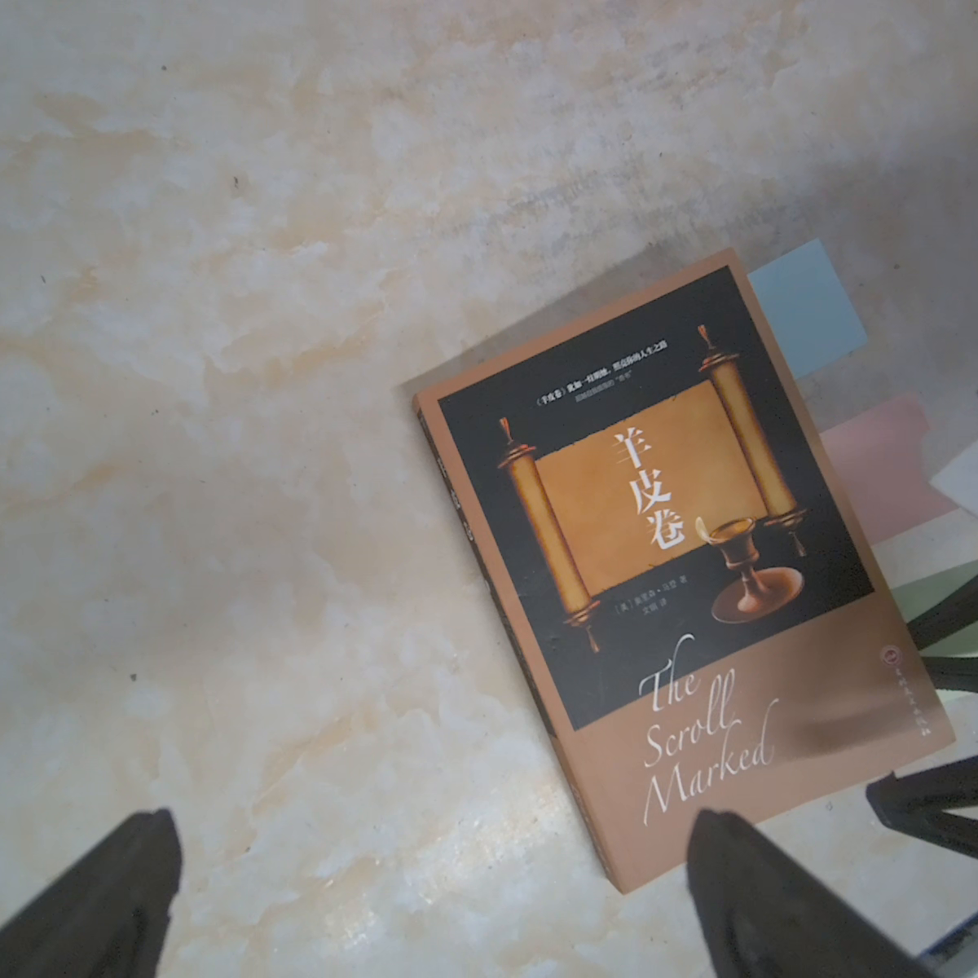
Teleop here, how wide is the book at column 699, row 609 so I can set the jaws? Roughly is fine. Use a full sentence. -> The real-world width of the book at column 699, row 609 is close to 14 centimetres.
Which would the camera see as farther away: the pale blue-green sticky note at column 808, row 307 or the book at column 699, row 609? Use a full sentence. -> As for the pale blue-green sticky note at column 808, row 307 and the book at column 699, row 609, the farther away is the pale blue-green sticky note.
What would a ruler say the book at column 699, row 609 is, lengthwise? Roughly is fine. Use a full sentence. -> Taking its longest dimension, the book at column 699, row 609 measures about 19 centimetres.
From this vantage point, how far off is the pink sticky note at column 873, row 446? Roughly is fine. Use a full sentence. -> From the lens, the pink sticky note at column 873, row 446 is about 26 centimetres away.
